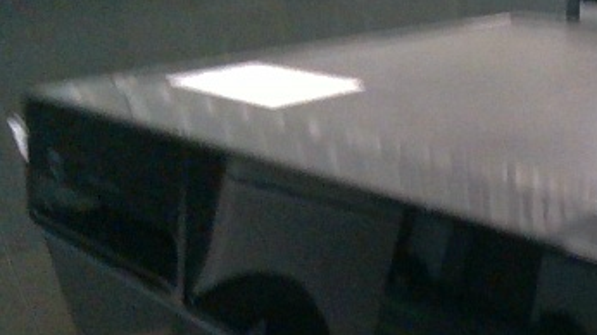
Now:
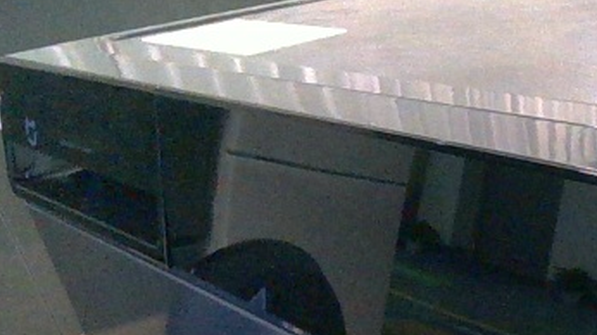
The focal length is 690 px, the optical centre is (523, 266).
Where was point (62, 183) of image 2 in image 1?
[81, 216]
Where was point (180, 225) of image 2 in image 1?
[190, 262]
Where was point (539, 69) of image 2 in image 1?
[541, 140]
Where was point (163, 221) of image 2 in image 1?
[174, 259]
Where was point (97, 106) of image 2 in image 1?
[120, 146]
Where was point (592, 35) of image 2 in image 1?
[592, 106]
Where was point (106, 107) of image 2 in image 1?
[128, 148]
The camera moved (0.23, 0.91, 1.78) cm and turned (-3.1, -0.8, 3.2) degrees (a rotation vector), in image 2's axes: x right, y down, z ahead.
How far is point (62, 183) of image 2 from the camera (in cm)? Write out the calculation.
Match in image 1: (81, 216)
Lens distortion: too large to triangulate
Depth by eye: about 39.1 cm
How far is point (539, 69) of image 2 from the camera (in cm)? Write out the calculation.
Match in image 1: (541, 140)
Lens distortion: small
Corrected for the turn = (541, 140) rotated by (3.1, 0.8, -3.2) degrees = (543, 100)
Parallax in y = 100 - 69 = 31 px
Pixels from centre = 100 - 266 = -166 px
Depth = (focal length * move down - pixels from centre * move ahead) / parallax = (690 * 0.91 - (-166) * 1.78) / 31 = (627.9 - (-295.48)) / 31 = 923.38 / 31 = 29.8 cm
